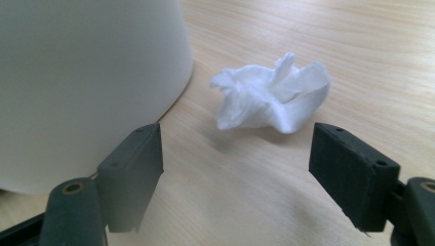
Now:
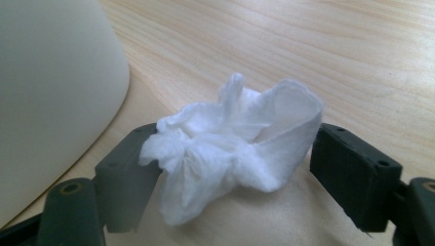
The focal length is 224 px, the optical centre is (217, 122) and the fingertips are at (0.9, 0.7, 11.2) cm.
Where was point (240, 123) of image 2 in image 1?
[280, 87]
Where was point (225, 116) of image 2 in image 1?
[274, 78]
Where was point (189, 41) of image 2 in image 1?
[233, 40]
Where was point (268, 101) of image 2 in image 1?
[301, 75]
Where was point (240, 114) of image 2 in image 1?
[283, 80]
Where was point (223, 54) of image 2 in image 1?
[259, 47]
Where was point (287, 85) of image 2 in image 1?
[315, 66]
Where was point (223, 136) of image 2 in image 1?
[267, 90]
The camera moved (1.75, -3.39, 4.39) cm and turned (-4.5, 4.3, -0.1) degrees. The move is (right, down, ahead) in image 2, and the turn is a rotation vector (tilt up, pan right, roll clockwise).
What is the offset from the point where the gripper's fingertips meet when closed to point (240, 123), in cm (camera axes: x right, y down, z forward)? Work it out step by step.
Match in image 1: (280, 87)
Lens distortion: small
Corrected for the turn = (280, 87) rotated by (4.5, -4.3, 0.1) degrees = (263, 70)
Shift in y = 70 - 123 = -53 px
Pixels from centre = 70 - 122 = -52 px
Depth = (focal length * move down - pixels from centre * move ahead) / shift = (224 * (-3.39) - (-52) * 4.39) / (-53) = (-759.36 - (-228.28)) / (-53) = -531.08 / (-53) = 10.0 cm
Right of the camera = (x - centre x) * depth / focal length = (240 - 217) * 10.0 / 224 = 1.0 cm
Down from the camera = (y - centre y) * depth / focal length = (123 - 122) * 10.0 / 224 = 0.0 cm
Offset = (right, down, depth) - fingertips = (1.0, 0.0, 10.0) - (0.9, 0.7, 11.2) = (0.1, -0.7, -1.2) cm
If I closed now, would that point be between the fingertips? yes
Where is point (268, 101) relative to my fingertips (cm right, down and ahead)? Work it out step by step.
Match in image 1: (301, 75)
Lens distortion: small
Corrected for the turn = (301, 75) rotated by (4.5, -4.3, 0.1) degrees = (284, 58)
Shift in y = 58 - 101 = -43 px
Pixels from centre = 58 - 122 = -64 px
Depth = (focal length * move down - pixels from centre * move ahead) / shift = (224 * (-3.39) - (-64) * 4.39) / (-43) = (-759.36 - (-280.96)) / (-43) = -478.4 / (-43) = 11.1 cm
Right of the camera = (x - centre x) * depth / focal length = (268 - 217) * 11.1 / 224 = 2.5 cm
Down from the camera = (y - centre y) * depth / focal length = (101 - 122) * 11.1 / 224 = -1.0 cm
Offset = (right, down, depth) - fingertips = (2.5, -1.0, 11.1) - (0.9, 0.7, 11.2) = (1.6, -1.7, -0.1) cm
If I closed now, would that point be between the fingertips? maybe
